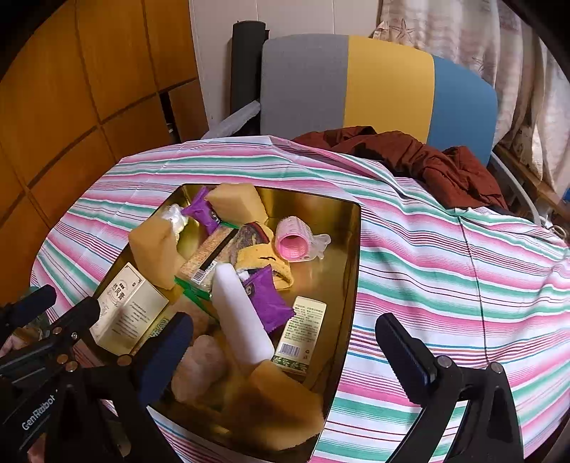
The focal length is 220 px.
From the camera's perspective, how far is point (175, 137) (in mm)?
996

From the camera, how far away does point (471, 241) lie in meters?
0.270

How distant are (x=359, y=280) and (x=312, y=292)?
0.185ft

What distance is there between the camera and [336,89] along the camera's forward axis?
699mm

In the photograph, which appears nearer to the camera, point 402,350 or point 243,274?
point 402,350

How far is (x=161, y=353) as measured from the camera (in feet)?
0.233

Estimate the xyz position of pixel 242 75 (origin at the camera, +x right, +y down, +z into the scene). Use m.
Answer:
(-0.199, -0.849, 0.809)

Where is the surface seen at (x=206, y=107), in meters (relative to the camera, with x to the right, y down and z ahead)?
(-0.508, -0.927, 1.155)

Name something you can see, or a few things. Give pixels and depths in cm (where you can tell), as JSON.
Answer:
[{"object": "white foam block", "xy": [242, 313], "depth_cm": 16.5}, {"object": "small green-print box", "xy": [303, 331], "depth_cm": 17.6}, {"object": "gold tin tray", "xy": [351, 256]}, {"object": "dark red cloth", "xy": [420, 156], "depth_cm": 33.1}, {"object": "pink hair roller", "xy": [292, 238], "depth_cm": 22.5}]

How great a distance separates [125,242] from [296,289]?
0.305 meters

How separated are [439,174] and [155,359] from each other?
45.7 centimetres

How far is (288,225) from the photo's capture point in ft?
0.776

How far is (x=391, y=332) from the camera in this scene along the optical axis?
0.082 meters

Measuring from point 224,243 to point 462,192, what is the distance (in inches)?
17.96

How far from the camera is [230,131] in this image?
0.664 meters

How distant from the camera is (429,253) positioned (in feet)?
0.858

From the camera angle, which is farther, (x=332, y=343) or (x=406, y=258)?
(x=406, y=258)

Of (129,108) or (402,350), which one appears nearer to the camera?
(402,350)
